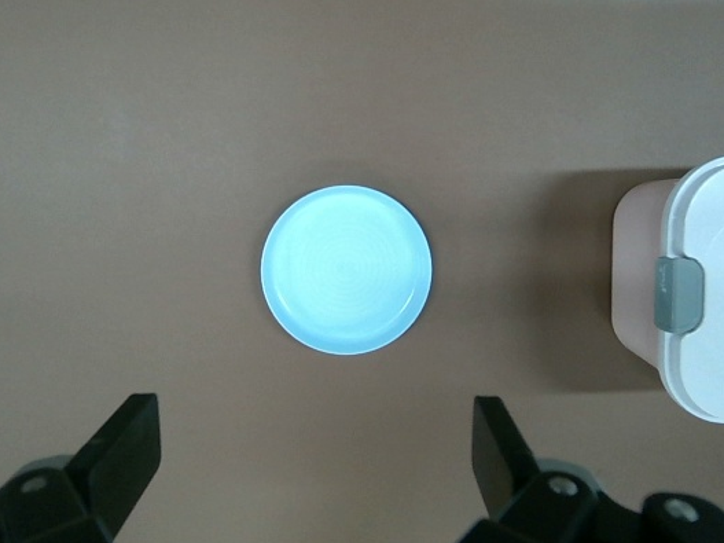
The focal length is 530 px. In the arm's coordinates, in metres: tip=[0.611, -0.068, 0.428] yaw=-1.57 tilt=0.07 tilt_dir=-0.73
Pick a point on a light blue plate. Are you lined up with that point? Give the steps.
Light blue plate: pixel (346, 267)
Where the gripper would land: (324, 266)
Offset right in the image ≈ 0.025 m
Offset up in the image ≈ -0.002 m
Image right, in the arm's axes = (cos(yaw), sin(yaw)) = (cos(-1.57), sin(-1.57)) = (0.001, -1.000)
Image up, in the arm's axes = (-sin(yaw), cos(yaw)) = (1.000, 0.001)
Move = offset right * image right + offset up * image up = 0.025 * (0.001, -1.000) + (-0.002) * (1.000, 0.001) = (-0.002, -0.025) m
Target = tip + move = (0.611, -0.068) + (-0.002, -0.025) = (0.609, -0.093) m
Distance to move = sqrt((-0.002)^2 + (-0.025)^2) = 0.025 m
Lined up (within 0.02 m)? 0.025 >= 0.02, so no
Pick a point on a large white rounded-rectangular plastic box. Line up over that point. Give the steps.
Large white rounded-rectangular plastic box: pixel (697, 286)
Where the gripper would land: (324, 266)
Offset right in the image ≈ 0.319 m
Offset up in the image ≈ -0.009 m
Image right, in the arm's axes = (cos(yaw), sin(yaw)) = (cos(-1.57), sin(-1.57)) = (0.001, -1.000)
Image up, in the arm's axes = (-sin(yaw), cos(yaw)) = (1.000, 0.001)
Move = offset right * image right + offset up * image up = 0.319 * (0.001, -1.000) + (-0.009) * (1.000, 0.001) = (-0.009, -0.319) m
Target = tip + move = (0.611, -0.068) + (-0.009, -0.319) = (0.602, -0.387) m
Distance to move = sqrt((-0.009)^2 + (-0.319)^2) = 0.319 m
Already lined up (within 0.02 m)? 0.319 >= 0.02, so no
